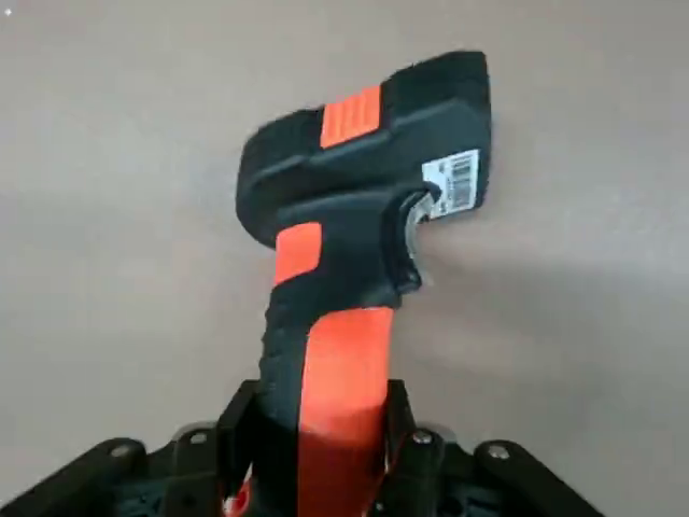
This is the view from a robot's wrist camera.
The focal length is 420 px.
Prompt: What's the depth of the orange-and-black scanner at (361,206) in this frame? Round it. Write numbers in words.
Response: thirteen centimetres

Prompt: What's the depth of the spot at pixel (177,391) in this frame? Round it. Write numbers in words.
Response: twenty-three centimetres

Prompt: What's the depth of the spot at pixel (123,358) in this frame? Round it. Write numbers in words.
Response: twenty-three centimetres

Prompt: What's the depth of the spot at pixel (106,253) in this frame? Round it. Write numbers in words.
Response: twenty-two centimetres

